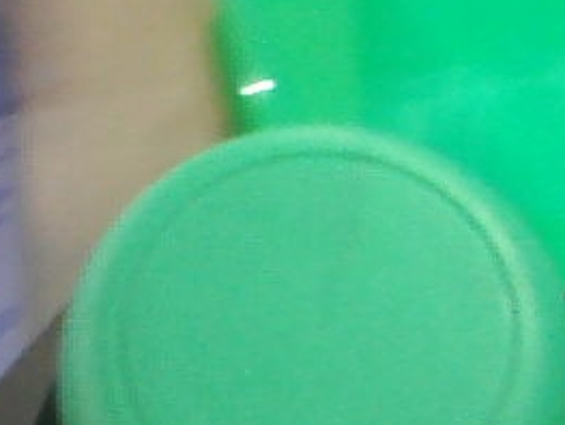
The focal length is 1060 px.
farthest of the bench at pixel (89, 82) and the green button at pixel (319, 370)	The bench
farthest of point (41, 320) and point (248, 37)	Point (248, 37)
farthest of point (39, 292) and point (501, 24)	Point (501, 24)
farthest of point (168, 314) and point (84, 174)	Point (84, 174)
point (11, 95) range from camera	48.6 cm
